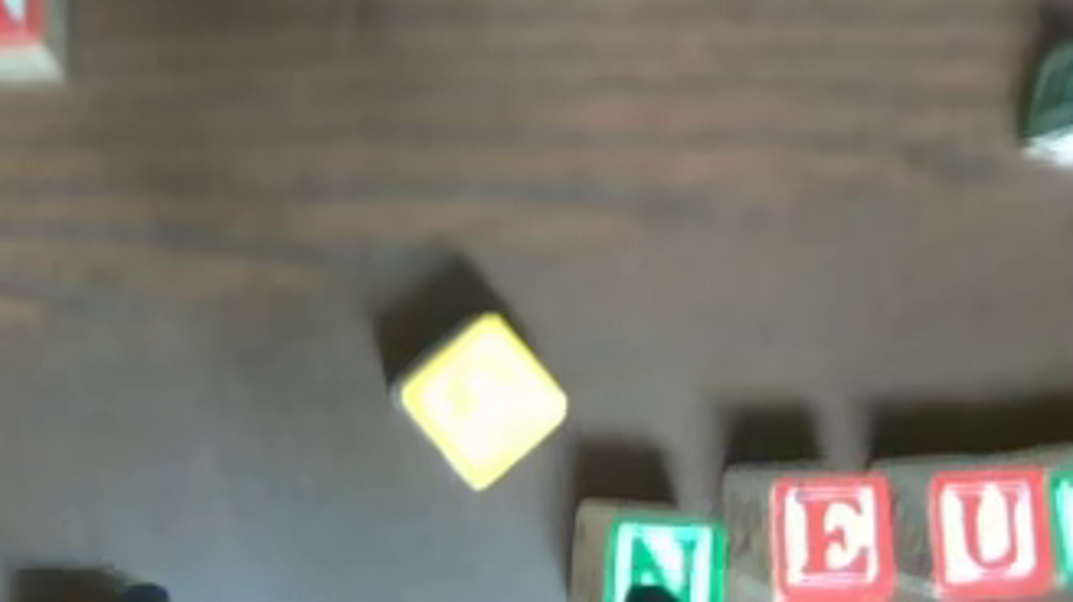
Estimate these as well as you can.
Input: Is the yellow-faced cube located at (482, 397) more than 0.015 meters in width? Return a boolean.
Output: True
